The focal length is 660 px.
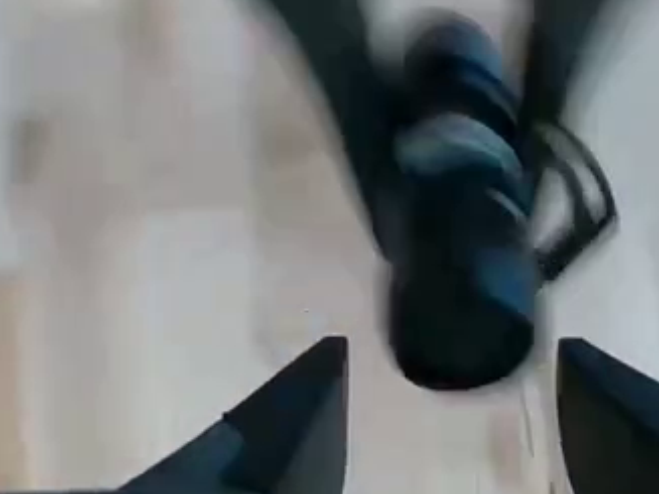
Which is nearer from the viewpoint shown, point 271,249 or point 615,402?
point 615,402

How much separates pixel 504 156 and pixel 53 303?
17.9cm

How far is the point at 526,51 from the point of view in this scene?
0.395 feet

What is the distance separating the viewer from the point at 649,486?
2.72 inches

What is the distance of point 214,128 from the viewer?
0.24 metres

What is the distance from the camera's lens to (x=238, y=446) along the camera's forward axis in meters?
0.07

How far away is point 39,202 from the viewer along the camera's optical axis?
0.25 metres

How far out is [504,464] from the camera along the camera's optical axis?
0.21m

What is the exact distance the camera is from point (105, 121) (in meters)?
0.25

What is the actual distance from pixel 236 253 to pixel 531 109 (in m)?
0.13

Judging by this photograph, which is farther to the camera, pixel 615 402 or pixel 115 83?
pixel 115 83

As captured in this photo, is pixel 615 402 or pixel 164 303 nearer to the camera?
pixel 615 402

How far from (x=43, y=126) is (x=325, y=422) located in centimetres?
20.8

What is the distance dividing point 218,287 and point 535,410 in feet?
0.38

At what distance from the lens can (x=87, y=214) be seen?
244mm

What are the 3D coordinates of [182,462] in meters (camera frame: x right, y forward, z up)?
(-0.015, 0.068, -0.022)

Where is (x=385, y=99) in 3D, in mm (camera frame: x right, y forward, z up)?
(12, 135, 30)

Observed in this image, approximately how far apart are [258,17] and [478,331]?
18.7cm

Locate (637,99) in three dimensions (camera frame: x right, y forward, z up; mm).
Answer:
(111, 225, 53)

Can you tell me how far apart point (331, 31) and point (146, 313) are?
0.14 metres

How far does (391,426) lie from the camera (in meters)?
0.22
